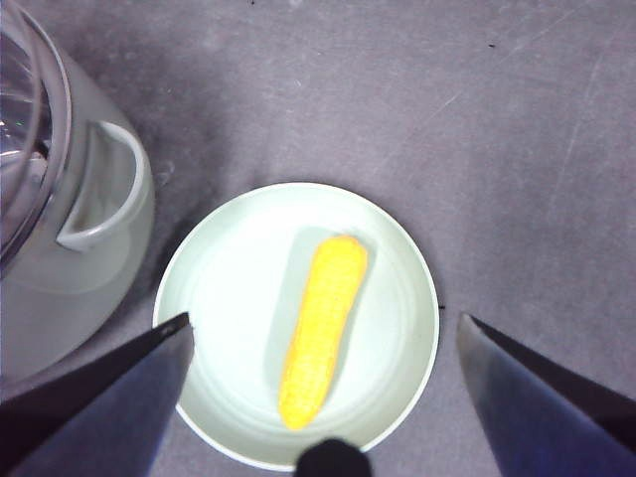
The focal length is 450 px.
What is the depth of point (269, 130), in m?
0.390
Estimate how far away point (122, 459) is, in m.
0.089
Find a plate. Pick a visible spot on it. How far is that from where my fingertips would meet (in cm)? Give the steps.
Where the fingertips would meet: at (325, 323), depth ≈ 13.4 cm
Plate: at (229, 299), depth ≈ 34.2 cm
Forward = object depth - fingertip depth = 34.2 - 13.4 = 20.8 cm
Right of the fingertips ≈ -7.4 cm
Down from the fingertips ≈ 2.2 cm
Total distance = √(forward² + right² + down²) = √(20.8² + (-7.4)² + 2.2²) = 22.2 cm
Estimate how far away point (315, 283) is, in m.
0.310
